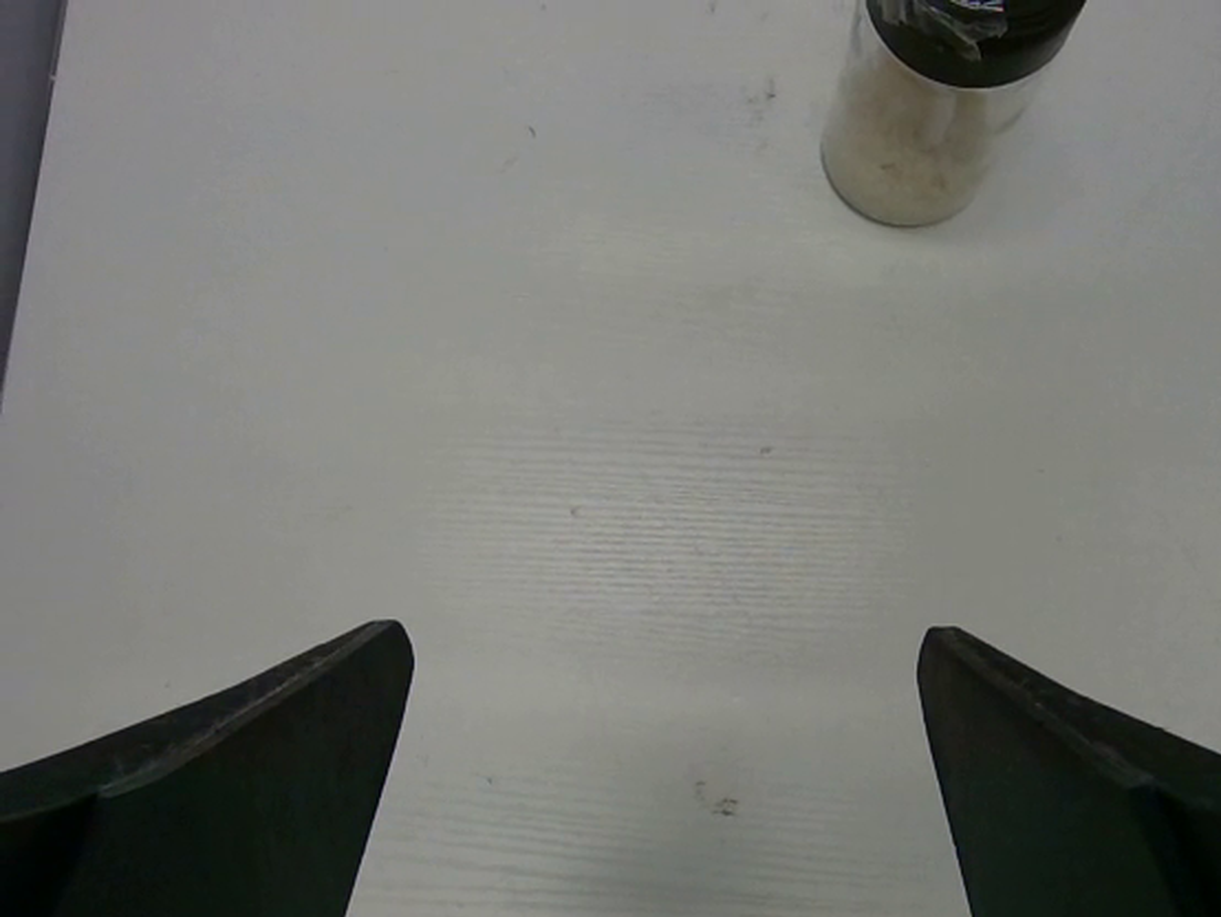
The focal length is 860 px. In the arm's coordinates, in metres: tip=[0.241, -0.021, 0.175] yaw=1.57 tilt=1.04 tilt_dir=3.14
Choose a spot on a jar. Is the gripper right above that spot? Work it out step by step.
Jar: pixel (942, 76)
Going straight down, the gripper lands at: (673, 663)
Error right in the picture ~ 0.076 m
Error up in the picture ~ 0.164 m
Picture right, in the arm's axes = (cos(yaw), sin(yaw)) = (cos(1.57), sin(1.57)) = (0.001, 1.000)
Picture up, in the arm's axes = (-sin(yaw), cos(yaw)) = (-1.000, 0.001)
Move = error right * picture right + error up * picture up = 0.076 * (0.001, 1.000) + 0.164 * (-1.000, 0.001) = (-0.164, 0.076) m
New position = tip + move = (0.241, -0.021) + (-0.164, 0.076) = (0.077, 0.055) m
Distance to move = sqrt((-0.164)**2 + 0.076**2) = 0.181 m
Lined up (within 0.02 m)? 0.181 >= 0.02, so no
